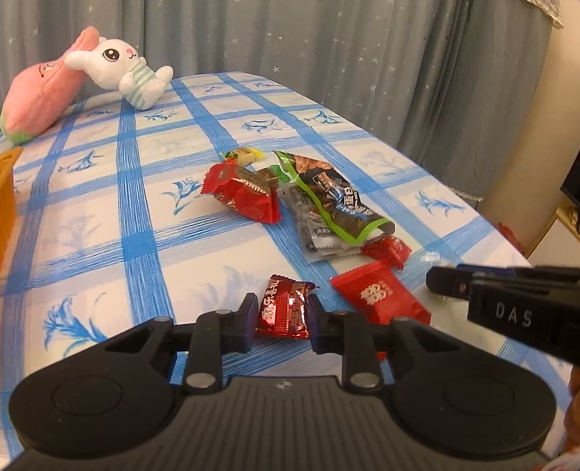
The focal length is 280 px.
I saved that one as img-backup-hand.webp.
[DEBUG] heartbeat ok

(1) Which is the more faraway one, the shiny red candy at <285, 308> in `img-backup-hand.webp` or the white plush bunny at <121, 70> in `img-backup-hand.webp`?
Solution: The white plush bunny is the farther one.
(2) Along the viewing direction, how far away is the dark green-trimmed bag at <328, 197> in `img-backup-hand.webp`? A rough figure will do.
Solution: Roughly 21 centimeters.
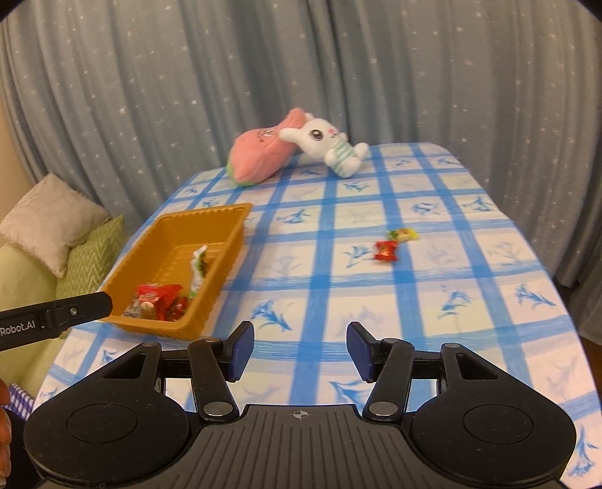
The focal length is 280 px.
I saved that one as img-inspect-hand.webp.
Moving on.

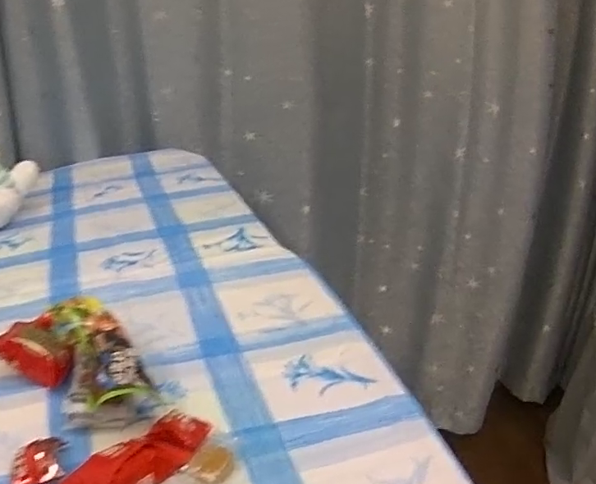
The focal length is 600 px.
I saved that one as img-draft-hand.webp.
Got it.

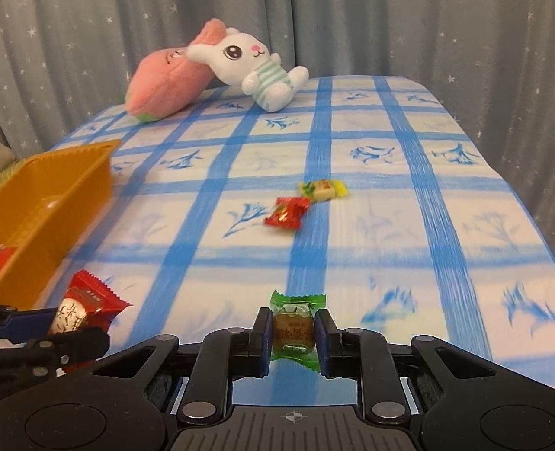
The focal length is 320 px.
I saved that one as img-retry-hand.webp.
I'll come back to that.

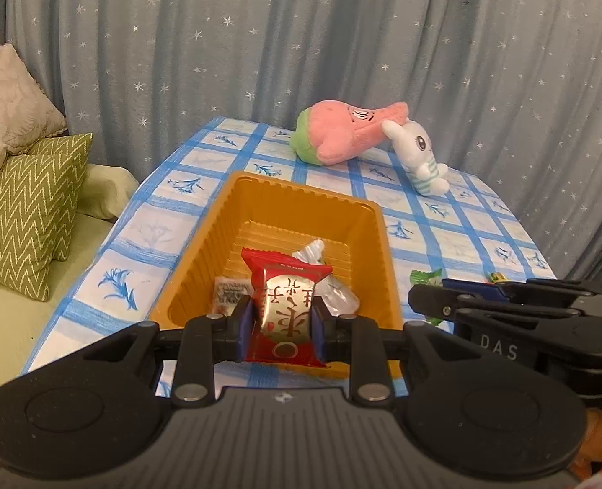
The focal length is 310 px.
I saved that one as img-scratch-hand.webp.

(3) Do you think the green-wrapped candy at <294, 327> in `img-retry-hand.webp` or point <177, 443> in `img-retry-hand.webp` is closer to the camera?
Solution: That would be point <177, 443> in `img-retry-hand.webp`.
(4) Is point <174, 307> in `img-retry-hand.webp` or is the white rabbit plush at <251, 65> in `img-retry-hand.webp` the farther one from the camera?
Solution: The white rabbit plush at <251, 65> in `img-retry-hand.webp` is farther.
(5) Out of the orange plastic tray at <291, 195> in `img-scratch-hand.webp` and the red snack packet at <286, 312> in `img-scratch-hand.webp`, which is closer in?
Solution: The red snack packet is closer.
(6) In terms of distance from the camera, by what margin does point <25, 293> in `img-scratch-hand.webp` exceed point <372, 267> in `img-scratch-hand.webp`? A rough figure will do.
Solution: Point <25, 293> in `img-scratch-hand.webp` is 18 centimeters farther back.
